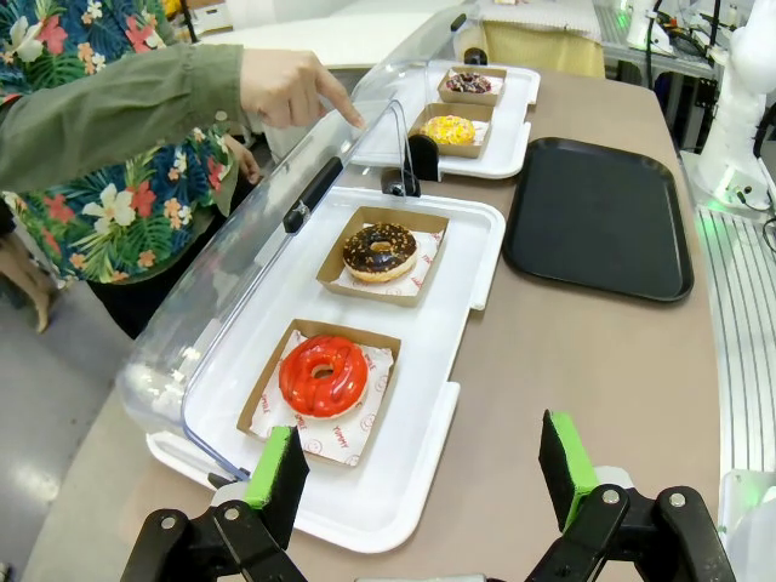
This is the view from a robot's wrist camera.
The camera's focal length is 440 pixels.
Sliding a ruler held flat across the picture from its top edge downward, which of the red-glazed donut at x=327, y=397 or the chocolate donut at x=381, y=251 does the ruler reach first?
The chocolate donut
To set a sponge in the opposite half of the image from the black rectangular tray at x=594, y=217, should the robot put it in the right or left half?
Left
